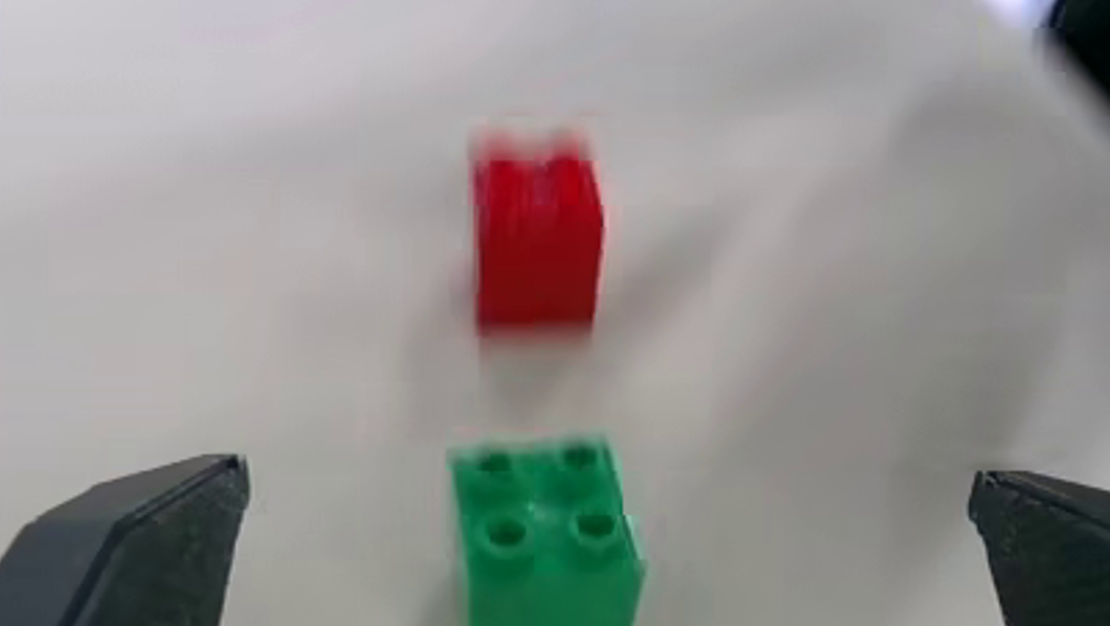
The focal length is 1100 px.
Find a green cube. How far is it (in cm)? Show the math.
Position in the image: (549, 549)
Endpoints: (466, 571), (639, 554)
Size in the image = √((639 − 466)² + (571 − 554)²) = 174 px
Real size ≈ 2.9 cm
Distance = focal length × real size / size in the image = 1100 × 2.9 / 174 = 18.3 cm
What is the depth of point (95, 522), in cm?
7.7
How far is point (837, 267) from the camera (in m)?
0.298
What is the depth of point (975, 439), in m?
0.256
